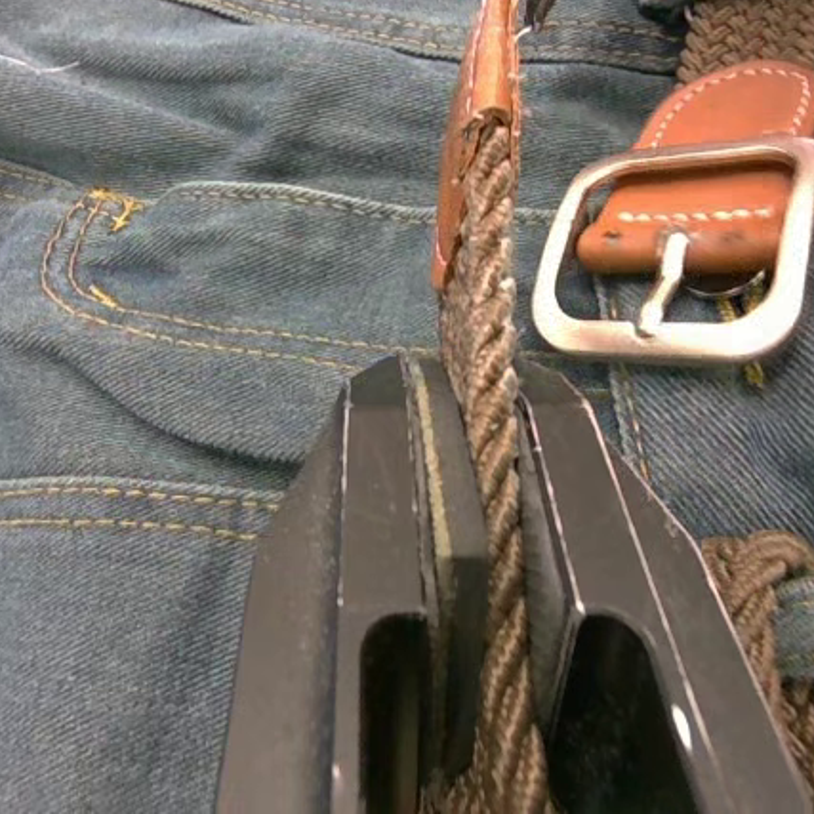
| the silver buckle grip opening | 3.7 centimeters |
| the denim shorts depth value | 15.2 centimeters |
